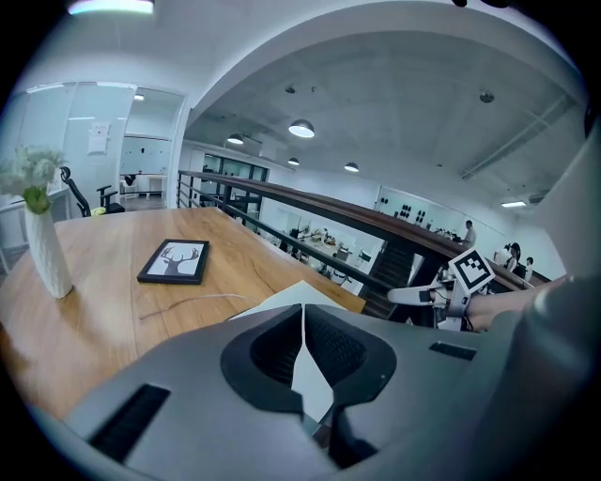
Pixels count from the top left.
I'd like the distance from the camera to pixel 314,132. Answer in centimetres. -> 240.6 centimetres
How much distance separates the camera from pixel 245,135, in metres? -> 4.460 metres
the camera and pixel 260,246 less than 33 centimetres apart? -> no
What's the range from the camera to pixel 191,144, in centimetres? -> 359.9 centimetres
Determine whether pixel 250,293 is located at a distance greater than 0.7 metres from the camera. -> no
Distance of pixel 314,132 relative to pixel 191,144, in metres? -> 4.351 metres
